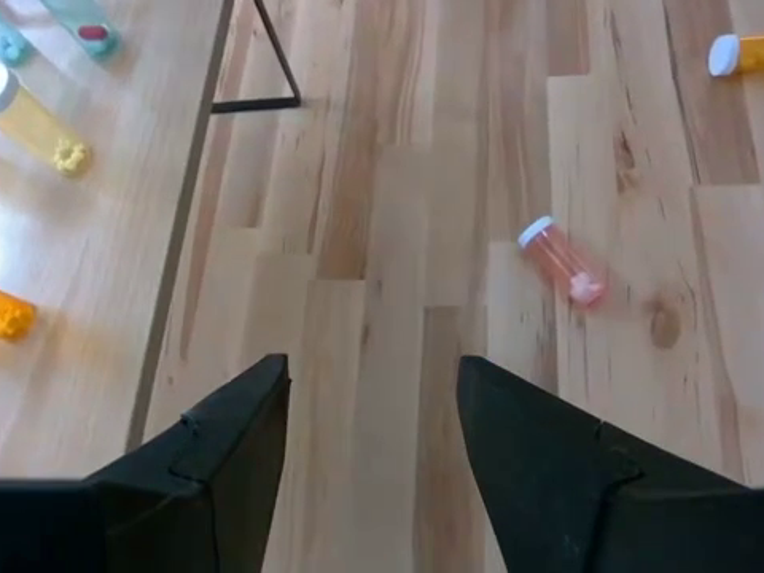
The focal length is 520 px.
> Determine whether the pink-red medicine bottle is wider than 1 centimetre.
Yes.
> I'd like the real length of the pink-red medicine bottle, please. Round it.
7 centimetres.
